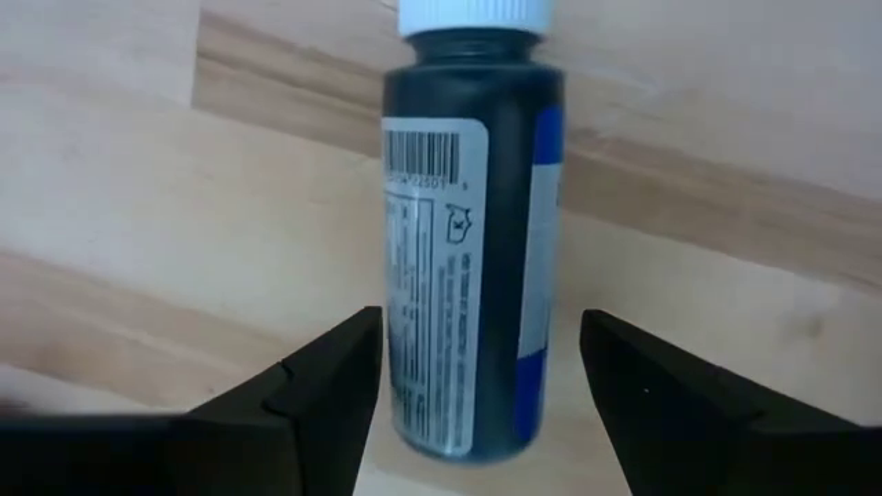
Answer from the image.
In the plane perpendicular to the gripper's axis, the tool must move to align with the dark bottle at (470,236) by 0.2 inches left and 1.2 inches up.
